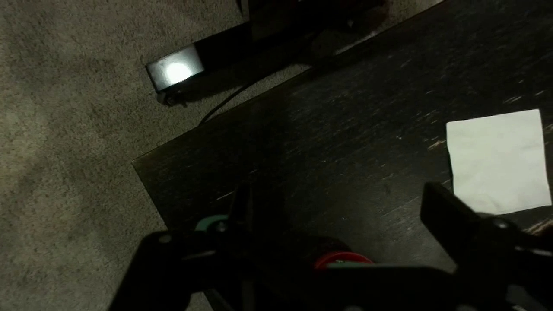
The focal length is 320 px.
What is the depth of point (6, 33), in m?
0.883
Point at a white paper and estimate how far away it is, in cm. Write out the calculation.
Pixel: (497, 163)
Edges: (492, 115), (505, 213)
Span in the image = √((505 − 492)² + (213 − 115)²) = 99 px
Physical span ≈ 16.7 cm
Distance from the camera = focal length × physical span ÷ span in the image = 320 × 16.7 ÷ 99 = 54.0 cm
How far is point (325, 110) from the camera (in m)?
0.512
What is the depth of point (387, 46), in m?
0.514
